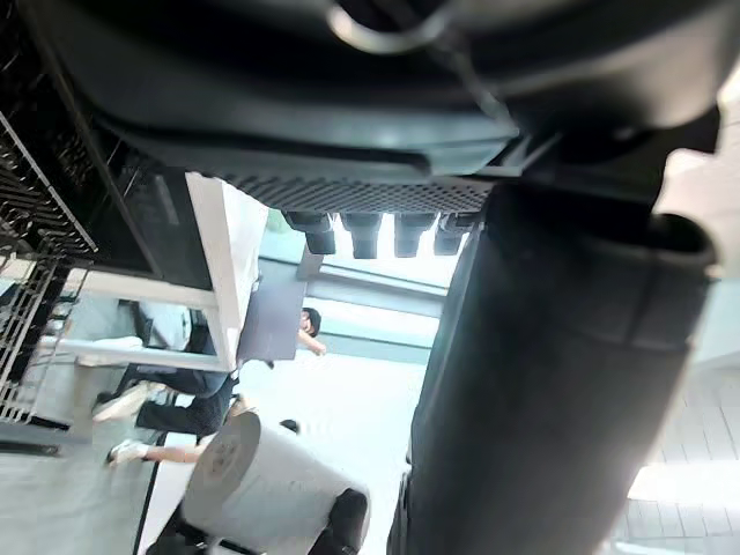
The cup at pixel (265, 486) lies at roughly 184 mm from the camera.
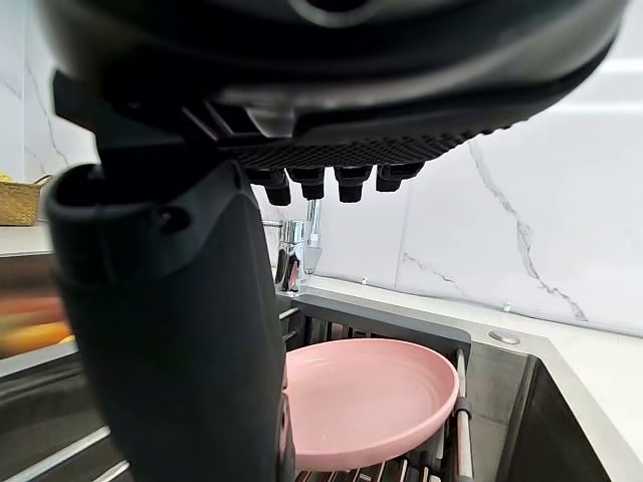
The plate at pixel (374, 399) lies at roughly 263 mm from the camera.
